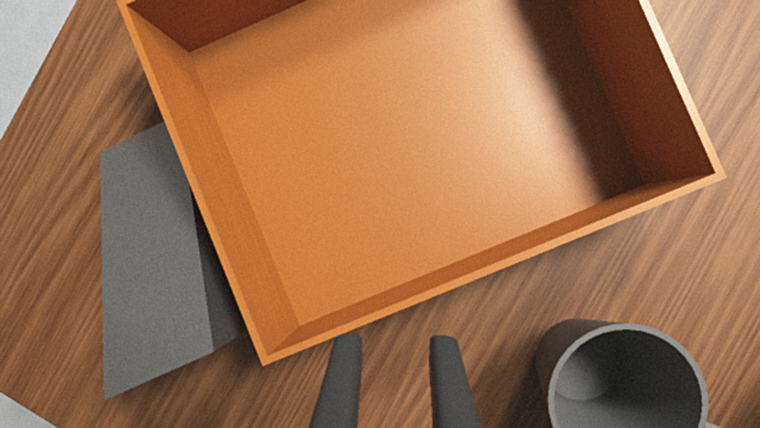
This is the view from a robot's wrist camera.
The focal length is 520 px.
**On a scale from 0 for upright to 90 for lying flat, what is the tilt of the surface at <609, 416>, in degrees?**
9

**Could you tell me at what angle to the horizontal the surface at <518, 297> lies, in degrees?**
0

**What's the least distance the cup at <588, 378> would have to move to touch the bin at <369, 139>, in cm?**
5

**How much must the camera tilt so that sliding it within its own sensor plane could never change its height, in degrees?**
4

